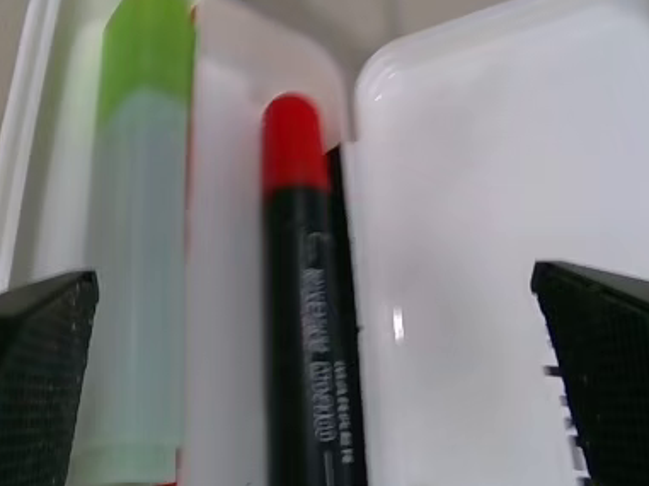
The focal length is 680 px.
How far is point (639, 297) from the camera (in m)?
0.077
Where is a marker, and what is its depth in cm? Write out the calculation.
Pixel: (307, 427)
Opposite edges: (267, 351), (344, 349)
Apparent span = √((344 - 267)² + (351 - 349)²) = 77 px
Actual span ≈ 1.7 cm
Depth = focal length × actual span / apparent span = 680 × 1.7 / 77 = 15.0 cm
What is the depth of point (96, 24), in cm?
17.2
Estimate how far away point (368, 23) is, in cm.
26.1
